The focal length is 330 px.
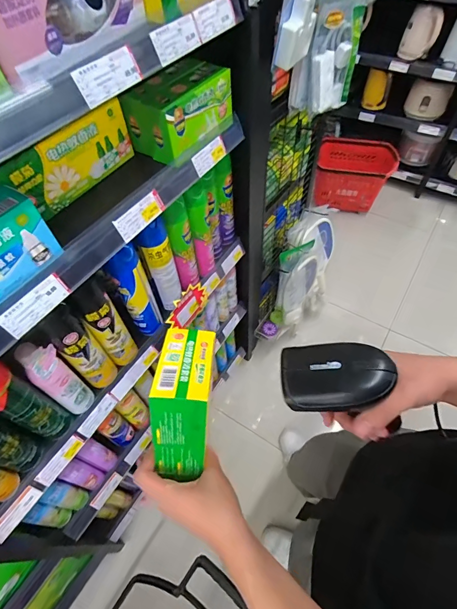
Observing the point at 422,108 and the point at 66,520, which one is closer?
the point at 66,520

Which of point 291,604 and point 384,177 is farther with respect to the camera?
point 384,177

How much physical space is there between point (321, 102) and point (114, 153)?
1.665 feet

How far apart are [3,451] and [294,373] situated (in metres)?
0.55

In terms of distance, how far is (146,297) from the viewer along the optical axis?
71.5cm

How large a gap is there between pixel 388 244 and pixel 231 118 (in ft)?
6.00

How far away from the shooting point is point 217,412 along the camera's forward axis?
145.6 cm

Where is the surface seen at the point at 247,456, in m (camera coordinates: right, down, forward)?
(0.074, 0.596, 1.314)

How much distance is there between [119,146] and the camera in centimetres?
59.6

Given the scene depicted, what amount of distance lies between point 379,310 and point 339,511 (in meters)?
2.03

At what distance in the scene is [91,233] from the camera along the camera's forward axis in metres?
0.52

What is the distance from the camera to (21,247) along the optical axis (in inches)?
17.25

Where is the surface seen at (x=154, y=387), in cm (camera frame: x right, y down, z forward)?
(-7.6, 8.5, 34.2)

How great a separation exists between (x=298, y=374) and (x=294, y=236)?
1080mm

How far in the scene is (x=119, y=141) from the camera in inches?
23.34

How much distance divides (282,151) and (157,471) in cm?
90.3

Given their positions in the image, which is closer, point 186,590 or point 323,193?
point 186,590

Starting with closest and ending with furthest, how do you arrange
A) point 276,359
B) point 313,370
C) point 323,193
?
point 313,370, point 276,359, point 323,193

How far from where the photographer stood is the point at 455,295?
7.111 ft

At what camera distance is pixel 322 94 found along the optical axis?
0.77 m

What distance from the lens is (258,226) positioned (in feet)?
3.40

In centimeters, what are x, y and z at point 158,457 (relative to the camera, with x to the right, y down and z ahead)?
(-8.2, 18.0, 39.4)

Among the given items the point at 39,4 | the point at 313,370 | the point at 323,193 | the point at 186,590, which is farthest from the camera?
the point at 323,193
